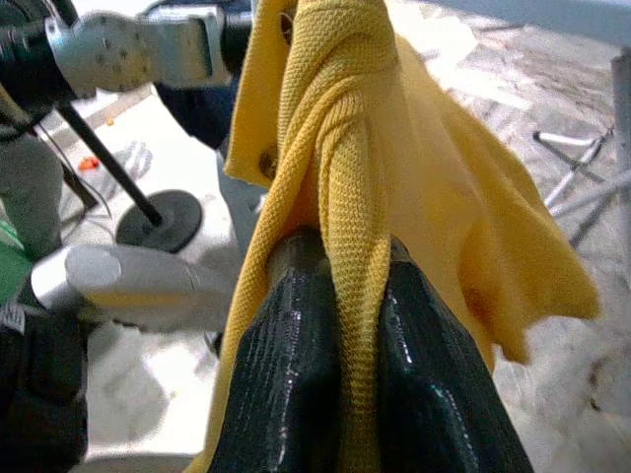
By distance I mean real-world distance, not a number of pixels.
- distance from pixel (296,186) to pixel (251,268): 0.9 inches
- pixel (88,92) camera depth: 11.9 inches
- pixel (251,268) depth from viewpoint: 3.6 inches
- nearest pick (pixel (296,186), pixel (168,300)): pixel (296,186)
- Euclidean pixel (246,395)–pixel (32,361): 12.5 inches
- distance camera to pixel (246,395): 2.2 inches
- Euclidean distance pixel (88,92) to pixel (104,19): 2.1 inches
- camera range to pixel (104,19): 11.1 inches
